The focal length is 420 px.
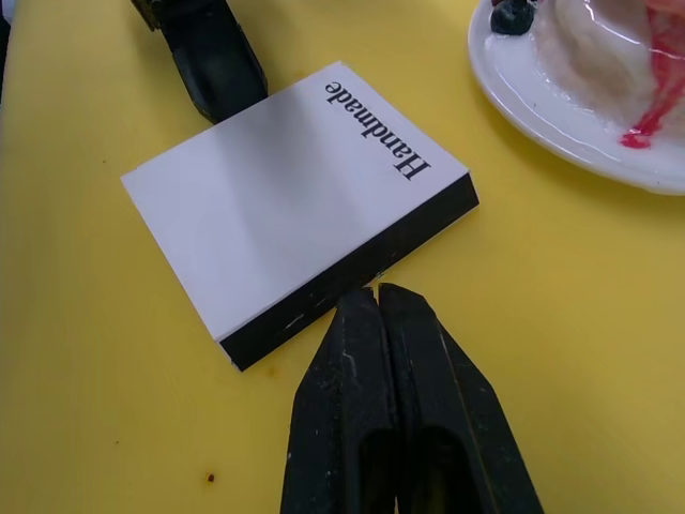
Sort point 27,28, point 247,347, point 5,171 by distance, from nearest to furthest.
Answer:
point 247,347, point 5,171, point 27,28

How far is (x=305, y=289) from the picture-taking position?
0.106 m

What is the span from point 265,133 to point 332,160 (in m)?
0.025

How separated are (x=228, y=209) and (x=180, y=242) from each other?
0.052ft

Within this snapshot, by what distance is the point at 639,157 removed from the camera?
11.3 cm

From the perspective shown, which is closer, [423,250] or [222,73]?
[423,250]

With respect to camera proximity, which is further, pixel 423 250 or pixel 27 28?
pixel 27 28

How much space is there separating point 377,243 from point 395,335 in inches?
1.66

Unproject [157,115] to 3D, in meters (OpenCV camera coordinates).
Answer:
(-0.070, -0.053, 0.154)

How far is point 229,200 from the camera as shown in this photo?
4.69 inches

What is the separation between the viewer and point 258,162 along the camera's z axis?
12.6 centimetres

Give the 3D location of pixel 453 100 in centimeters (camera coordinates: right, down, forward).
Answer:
(3.9, -5.6, 14.7)

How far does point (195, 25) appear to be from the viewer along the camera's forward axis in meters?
0.157

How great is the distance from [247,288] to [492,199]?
78mm

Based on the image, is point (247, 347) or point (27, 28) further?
point (27, 28)

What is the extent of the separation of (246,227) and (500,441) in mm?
81

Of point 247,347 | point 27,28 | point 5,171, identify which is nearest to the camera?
point 247,347

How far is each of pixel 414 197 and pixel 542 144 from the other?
4.3 cm

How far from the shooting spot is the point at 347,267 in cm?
11.0

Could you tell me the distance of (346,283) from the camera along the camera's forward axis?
0.369 ft

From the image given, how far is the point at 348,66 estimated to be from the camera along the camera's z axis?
15.8 cm

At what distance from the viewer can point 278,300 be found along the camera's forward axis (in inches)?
4.06

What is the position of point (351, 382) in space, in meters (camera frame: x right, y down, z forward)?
(0.001, 0.019, 0.063)
